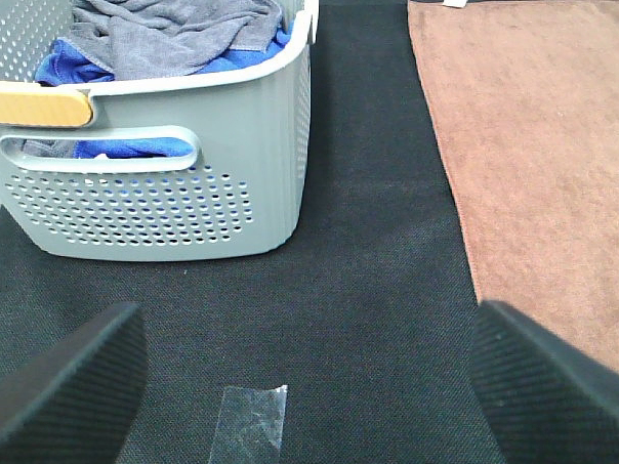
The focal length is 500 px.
Tell me which of the grey basket @ (168, 177) and the point at (166, 261) sits nearer to the lens.
[a] the grey basket @ (168, 177)
[b] the point at (166, 261)
[a]
Along the viewing direction, how far away is the point at (49, 6)?
[a] 78.2 cm
[b] 49.0 cm
[b]
Which one's further back, the point at (74, 161) or the point at (202, 224)?
[a] the point at (74, 161)
[b] the point at (202, 224)
[b]
what is distance of the point at (0, 11) to the camera
[a] 121.7 cm
[b] 41.6 cm
[c] 71.1 cm
[b]
Where along the depth axis is the point at (383, 98), counting from the camera?
[a] 26.2 cm
[b] 55.4 cm
[b]
Range to the point at (258, 265)?
[a] 25.2 cm
[b] 42.5 cm
[c] 71.5 cm
[b]
How far apart are the point at (383, 98) and the grey basket @ (168, 177) in real space, point to point?
[a] 56.4 cm
[b] 105.4 cm
[c] 196.8 cm
[d] 30.2 cm
[d]
